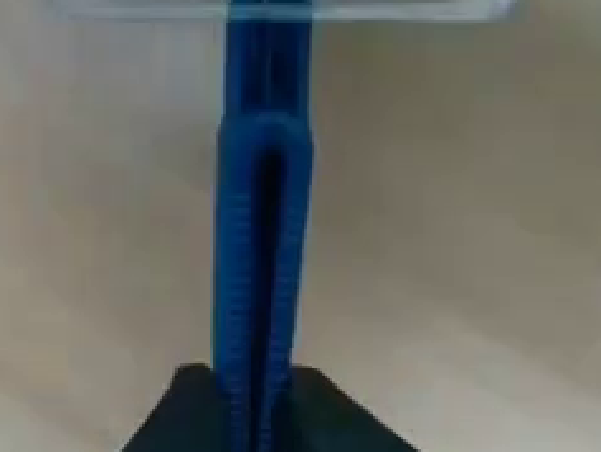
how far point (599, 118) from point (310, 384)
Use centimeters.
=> 6.3
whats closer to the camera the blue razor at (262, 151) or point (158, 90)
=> blue razor at (262, 151)
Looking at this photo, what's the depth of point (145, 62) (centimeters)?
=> 12.6
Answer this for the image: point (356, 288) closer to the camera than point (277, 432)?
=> No.
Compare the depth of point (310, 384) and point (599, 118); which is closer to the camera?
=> point (310, 384)
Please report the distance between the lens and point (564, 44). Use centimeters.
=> 12.6
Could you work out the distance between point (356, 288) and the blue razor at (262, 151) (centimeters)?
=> 4.4
